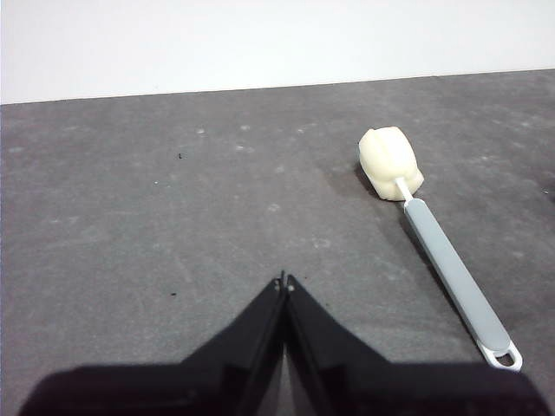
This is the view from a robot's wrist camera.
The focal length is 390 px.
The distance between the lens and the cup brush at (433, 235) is 32 cm.
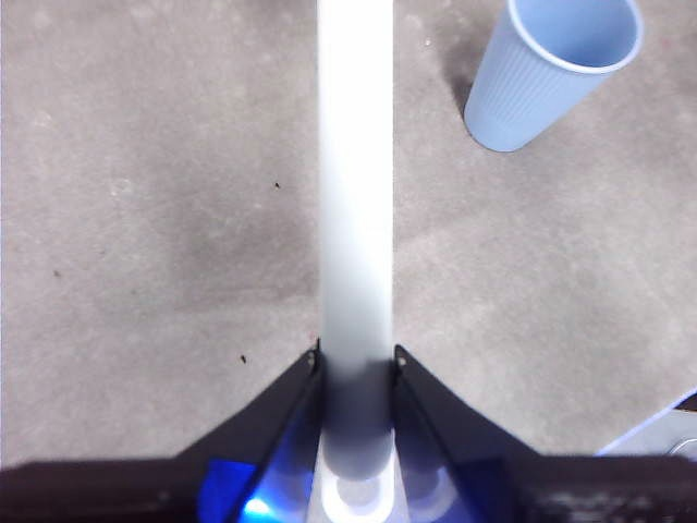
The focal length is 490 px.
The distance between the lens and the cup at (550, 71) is 29 cm.
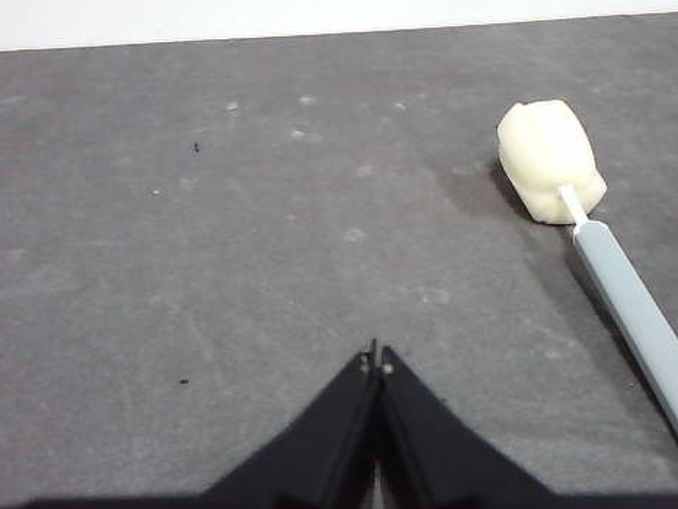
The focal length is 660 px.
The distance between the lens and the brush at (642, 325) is 29 cm.
